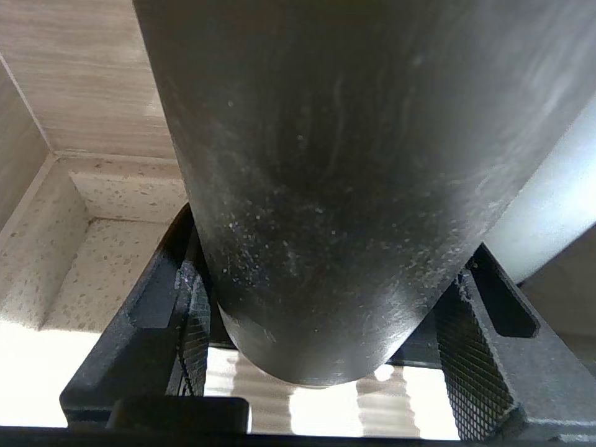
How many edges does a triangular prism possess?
A triangular prism possesses nine edges.

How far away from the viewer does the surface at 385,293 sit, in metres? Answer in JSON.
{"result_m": 0.100}

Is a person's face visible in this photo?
No, a person's face is not visible in this photo.

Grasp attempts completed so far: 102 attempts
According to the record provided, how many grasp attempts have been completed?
A total of 102 grasp attempts have been completed.

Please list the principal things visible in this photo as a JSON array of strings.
["dark cylindrical object", "black gripper jaws", "pale rounded object", "speckled beige surface", "wood-patterned panels"]

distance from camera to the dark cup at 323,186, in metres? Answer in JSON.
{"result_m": 0.072}

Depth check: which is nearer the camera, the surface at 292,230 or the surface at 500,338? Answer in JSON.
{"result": "surface at 292,230"}

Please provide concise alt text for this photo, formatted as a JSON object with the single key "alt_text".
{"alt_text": "Close-up view from a gripper camera of a dark, scuffed cylindrical object between two black textured jaws."}

